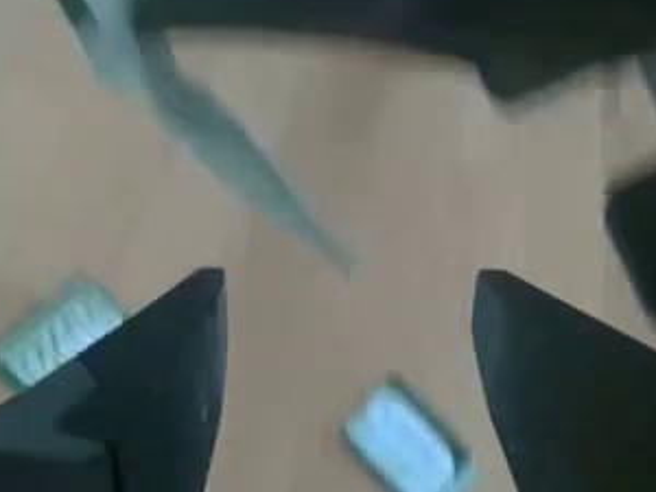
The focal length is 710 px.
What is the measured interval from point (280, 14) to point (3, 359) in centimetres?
22.2

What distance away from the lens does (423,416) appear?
320mm

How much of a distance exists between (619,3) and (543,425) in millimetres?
64

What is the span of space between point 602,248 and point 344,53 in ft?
0.601

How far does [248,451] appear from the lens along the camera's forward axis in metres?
0.289

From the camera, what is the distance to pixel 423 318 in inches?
13.59

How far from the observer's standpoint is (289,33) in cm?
10.8

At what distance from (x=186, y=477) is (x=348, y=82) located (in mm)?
343

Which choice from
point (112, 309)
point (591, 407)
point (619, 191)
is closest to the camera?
point (591, 407)

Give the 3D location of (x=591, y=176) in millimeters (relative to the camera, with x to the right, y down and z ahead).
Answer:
(155, -42, 430)

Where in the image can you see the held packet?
(180, 116)

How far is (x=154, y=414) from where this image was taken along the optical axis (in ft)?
0.235

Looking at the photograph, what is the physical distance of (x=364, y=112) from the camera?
0.398m

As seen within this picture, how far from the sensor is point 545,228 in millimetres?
399

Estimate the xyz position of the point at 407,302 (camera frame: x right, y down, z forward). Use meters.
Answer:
(0.037, 0.027, 0.346)

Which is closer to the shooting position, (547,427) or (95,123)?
(547,427)

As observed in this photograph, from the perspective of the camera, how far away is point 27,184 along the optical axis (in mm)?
311

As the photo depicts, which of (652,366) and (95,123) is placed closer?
(652,366)
